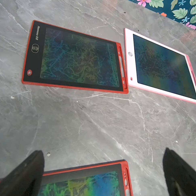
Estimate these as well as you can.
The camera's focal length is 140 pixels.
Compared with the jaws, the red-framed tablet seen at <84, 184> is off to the left.
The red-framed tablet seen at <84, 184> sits 8 inches from the camera.
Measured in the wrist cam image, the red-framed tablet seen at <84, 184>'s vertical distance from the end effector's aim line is 6 inches down.
